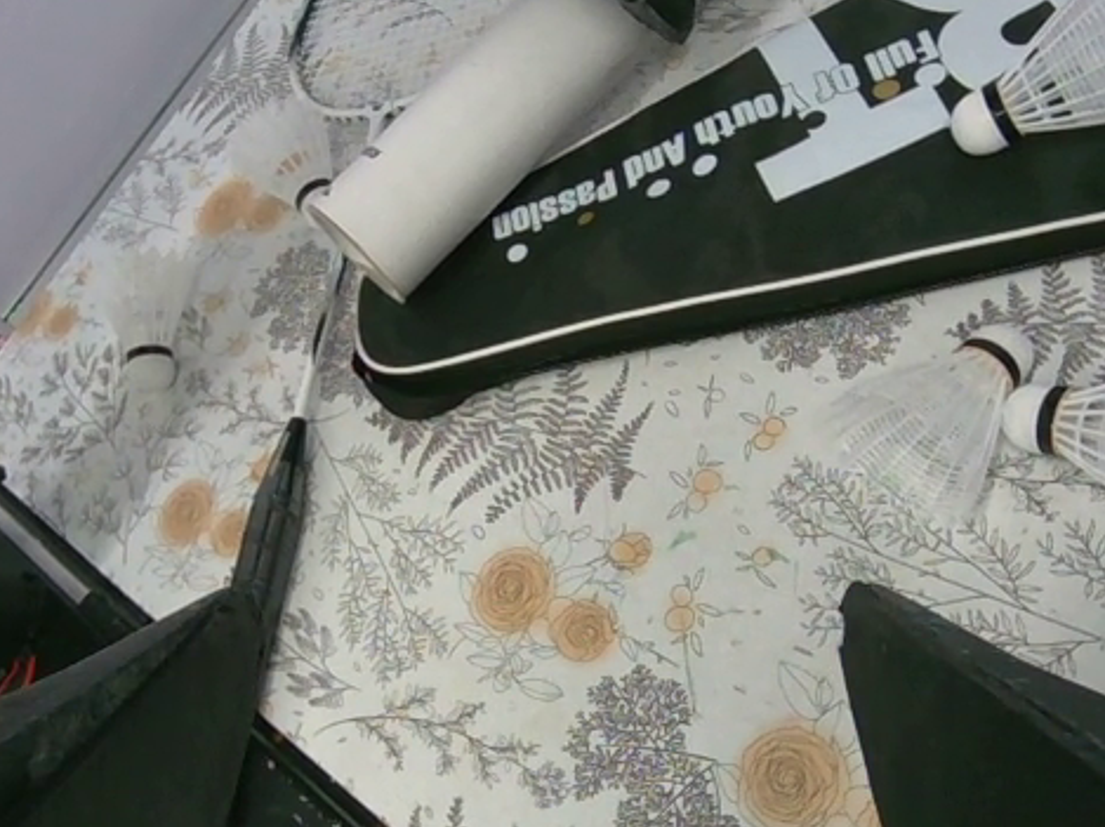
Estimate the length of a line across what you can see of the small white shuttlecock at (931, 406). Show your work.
True size: about 5.5 cm
Endpoints: (868, 382), (997, 432)
Size in the image = sqrt((997 - 868)^2 + (432 - 382)^2) = 138 px
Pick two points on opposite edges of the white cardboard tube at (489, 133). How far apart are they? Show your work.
True size: about 6.0 cm
Endpoints: (436, 80), (526, 170)
Size in the image = sqrt((526 - 436)^2 + (170 - 80)^2) = 127 px
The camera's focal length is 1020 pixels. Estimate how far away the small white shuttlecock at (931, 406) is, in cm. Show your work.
Distance from the camera = focal length * true size / size in the image = 1020 * 5.5 / 138 = 40.7 cm
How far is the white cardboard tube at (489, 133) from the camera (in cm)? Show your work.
Distance from the camera = focal length * true size / size in the image = 1020 * 6.0 / 127 = 48.2 cm
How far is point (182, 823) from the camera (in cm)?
11.7
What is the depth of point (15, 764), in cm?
8.3
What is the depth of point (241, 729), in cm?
13.8
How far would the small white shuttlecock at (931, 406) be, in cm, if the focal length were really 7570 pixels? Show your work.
Distance from the camera = focal length * true size / size in the image = 7570 * 5.5 / 138 = 301.7 cm
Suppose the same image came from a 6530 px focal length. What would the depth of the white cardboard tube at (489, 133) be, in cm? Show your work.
Distance from the camera = focal length * true size / size in the image = 6530 * 6.0 / 127 = 308.5 cm
